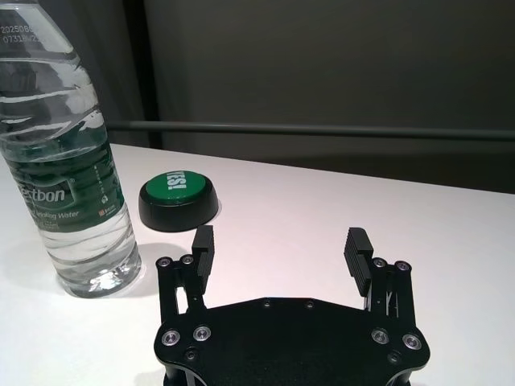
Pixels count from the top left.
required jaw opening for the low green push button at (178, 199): 0.08 meters
